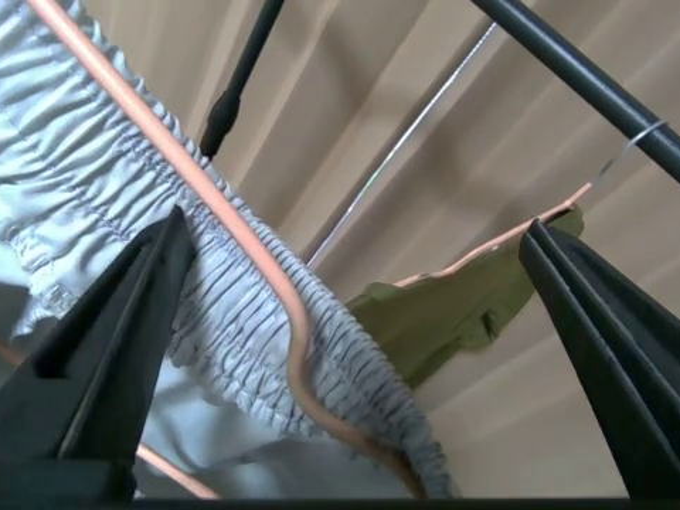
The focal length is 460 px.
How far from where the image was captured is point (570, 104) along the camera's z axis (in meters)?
0.586

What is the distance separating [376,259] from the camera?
85.3cm

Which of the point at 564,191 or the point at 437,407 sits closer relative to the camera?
the point at 564,191

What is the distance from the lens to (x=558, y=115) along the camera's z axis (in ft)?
1.957

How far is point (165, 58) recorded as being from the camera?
917 mm

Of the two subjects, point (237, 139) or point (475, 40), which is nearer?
point (475, 40)

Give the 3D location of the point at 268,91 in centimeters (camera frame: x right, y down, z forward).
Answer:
(-13.4, -30.4, 85.4)

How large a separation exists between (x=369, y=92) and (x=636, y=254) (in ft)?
1.425

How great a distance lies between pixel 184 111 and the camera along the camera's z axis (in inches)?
38.44

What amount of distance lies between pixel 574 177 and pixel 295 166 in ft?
1.442

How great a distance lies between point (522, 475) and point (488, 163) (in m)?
0.622

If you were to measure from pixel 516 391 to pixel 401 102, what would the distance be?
538 millimetres

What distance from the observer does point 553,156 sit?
2.045ft

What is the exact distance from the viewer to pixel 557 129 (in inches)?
23.86

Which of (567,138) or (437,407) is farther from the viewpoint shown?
(437,407)

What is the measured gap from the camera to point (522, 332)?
31.10 inches

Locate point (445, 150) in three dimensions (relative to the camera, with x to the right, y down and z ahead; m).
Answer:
(0.156, -0.155, 0.692)

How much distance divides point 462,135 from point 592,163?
172mm

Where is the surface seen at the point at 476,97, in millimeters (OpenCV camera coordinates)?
(186, -216, 638)

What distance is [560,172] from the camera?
62.9 centimetres

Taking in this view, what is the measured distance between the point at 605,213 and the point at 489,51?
10.51 inches
